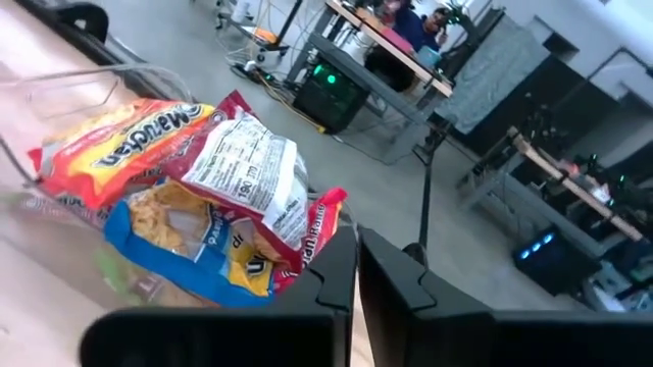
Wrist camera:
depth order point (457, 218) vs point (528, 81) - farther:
Point (528, 81)
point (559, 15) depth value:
12.9 feet
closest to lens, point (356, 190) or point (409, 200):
Point (356, 190)
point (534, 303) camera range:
9.0 feet
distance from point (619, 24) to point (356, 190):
12.9 feet
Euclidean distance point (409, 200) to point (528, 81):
9.3 feet
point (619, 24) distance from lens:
12.5 feet
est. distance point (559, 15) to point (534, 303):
11.2 feet
